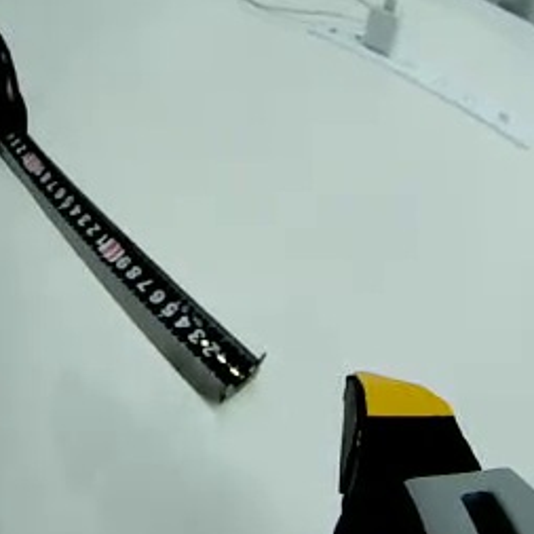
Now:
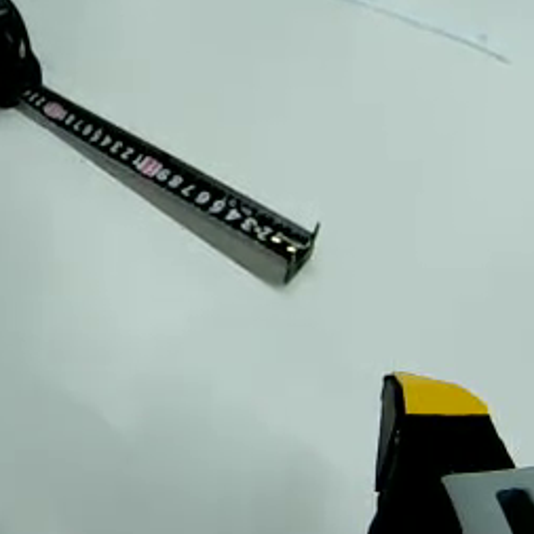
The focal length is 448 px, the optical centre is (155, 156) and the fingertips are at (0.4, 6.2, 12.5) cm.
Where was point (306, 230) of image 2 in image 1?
[253, 355]
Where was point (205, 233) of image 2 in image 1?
[153, 335]
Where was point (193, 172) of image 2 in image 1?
[152, 266]
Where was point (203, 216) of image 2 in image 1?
[153, 319]
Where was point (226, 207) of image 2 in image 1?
[178, 313]
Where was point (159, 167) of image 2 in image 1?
[120, 253]
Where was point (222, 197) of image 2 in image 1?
[176, 300]
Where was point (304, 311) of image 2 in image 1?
[241, 431]
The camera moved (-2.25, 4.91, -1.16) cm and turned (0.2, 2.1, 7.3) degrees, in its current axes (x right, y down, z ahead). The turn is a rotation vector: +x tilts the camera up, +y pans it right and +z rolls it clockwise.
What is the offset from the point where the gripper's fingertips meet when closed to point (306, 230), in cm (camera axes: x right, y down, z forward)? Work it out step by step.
Match in image 1: (253, 355)
Lens distortion: too large to triangulate
Depth by eye ≈ 20.0 cm
Right of the camera ≈ 7.1 cm
Down from the camera ≈ 3.5 cm
From the fingertips = (right, down, depth) − fingertips = (7.1, 3.5, 20.0) − (0.4, 6.2, 12.5) = (6.7, -2.7, 7.5) cm
Between the fingers? no
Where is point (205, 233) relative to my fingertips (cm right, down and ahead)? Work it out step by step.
Match in image 1: (153, 335)
Lens distortion: too large to triangulate
Depth by eye ≈ 22.0 cm
Right of the camera = (x − centre x) × depth / focal length = (205 − 155) × 22.0 / 448 = 2.5 cm
Down from the camera = (y − centre y) × depth / focal length = (233 − 156) × 22.0 / 448 = 3.8 cm
From the fingertips = (right, down, depth) − fingertips = (2.5, 3.8, 22.0) − (0.4, 6.2, 12.5) = (2.1, -2.4, 9.5) cm
Between the fingers? no
